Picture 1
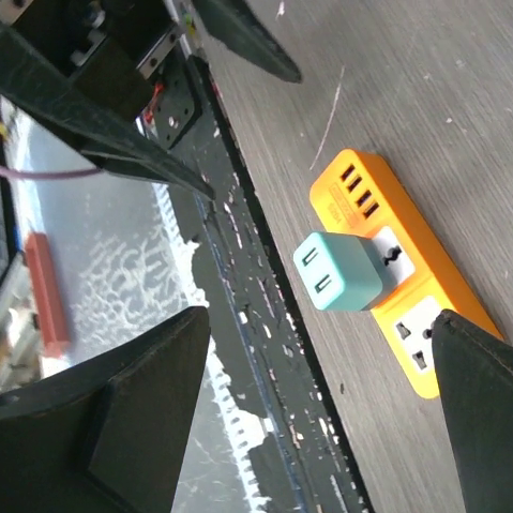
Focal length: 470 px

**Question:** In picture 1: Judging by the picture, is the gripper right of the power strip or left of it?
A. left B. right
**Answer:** A

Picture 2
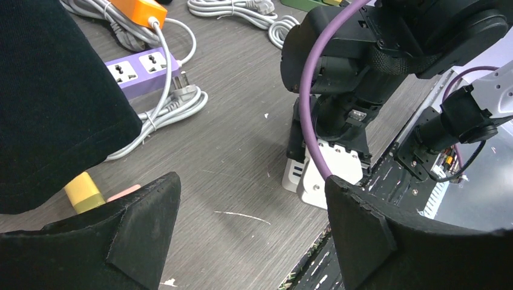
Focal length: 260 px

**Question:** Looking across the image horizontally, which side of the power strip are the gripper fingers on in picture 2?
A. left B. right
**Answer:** B

